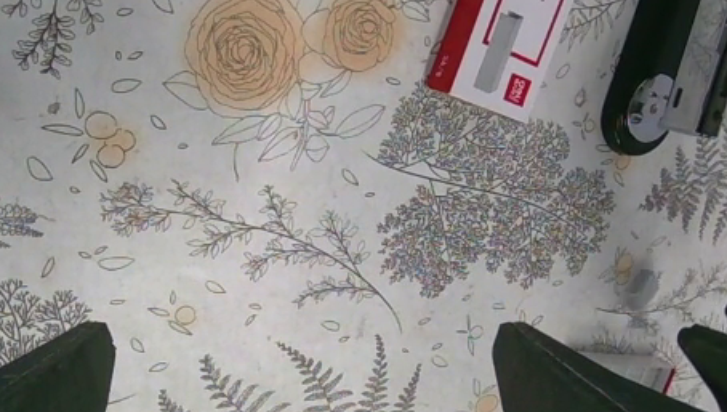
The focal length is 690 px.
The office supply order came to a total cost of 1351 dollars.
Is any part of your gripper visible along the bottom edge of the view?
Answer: Yes, dark gripper parts are visible along the bottom edge.
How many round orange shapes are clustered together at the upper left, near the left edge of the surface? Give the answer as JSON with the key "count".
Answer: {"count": 3}
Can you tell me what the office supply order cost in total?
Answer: The office supply order cost 1351 dollars in total.
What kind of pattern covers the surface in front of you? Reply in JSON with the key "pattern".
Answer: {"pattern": "floral and leafy"}
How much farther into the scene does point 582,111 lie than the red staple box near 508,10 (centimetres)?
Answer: My estimate is 5.1 cm.
